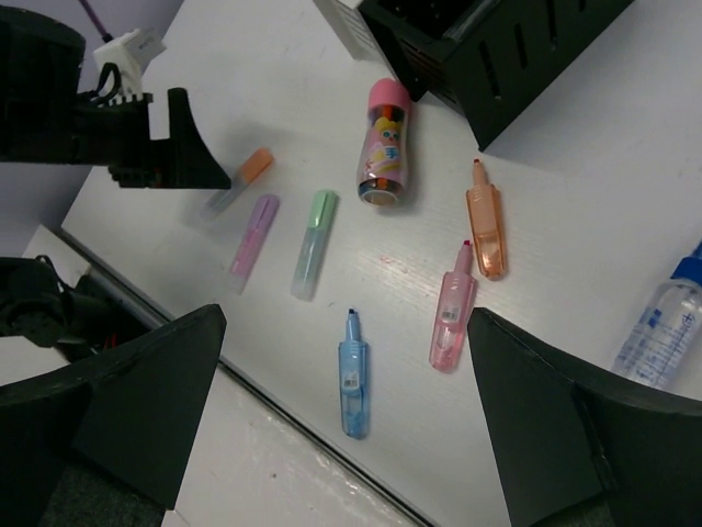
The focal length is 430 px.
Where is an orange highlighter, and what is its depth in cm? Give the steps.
Location: (484, 200)
Edges: (471, 221), (501, 217)
Size in the image = √((501 − 471)² + (221 − 217)²) = 30 px
Physical size ≈ 2.6 cm
Distance from the camera = focal length × physical size ÷ size in the image = 430 × 2.6 ÷ 30 = 37.3 cm
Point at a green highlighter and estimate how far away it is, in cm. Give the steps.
Location: (325, 200)
Edges: (300, 299), (328, 189)
Size in the image = √((328 − 300)² + (299 − 189)²) = 114 px
Physical size ≈ 11.9 cm
Distance from the camera = focal length × physical size ÷ size in the image = 430 × 11.9 ÷ 114 = 44.9 cm
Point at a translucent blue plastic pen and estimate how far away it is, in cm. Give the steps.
Location: (352, 350)
Edges: (351, 310), (356, 438)
Size in the image = √((356 − 351)² + (438 − 310)²) = 128 px
Physical size ≈ 11.4 cm
Distance from the camera = focal length × physical size ÷ size in the image = 430 × 11.4 ÷ 128 = 38.3 cm
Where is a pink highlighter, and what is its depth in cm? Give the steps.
Location: (456, 296)
Edges: (441, 370), (468, 242)
Size in the image = √((468 − 441)² + (370 − 242)²) = 131 px
Physical size ≈ 11.2 cm
Distance from the camera = focal length × physical size ÷ size in the image = 430 × 11.2 ÷ 131 = 36.8 cm
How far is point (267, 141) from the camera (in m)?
0.54
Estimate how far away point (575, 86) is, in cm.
37.8
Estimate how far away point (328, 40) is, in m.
0.54
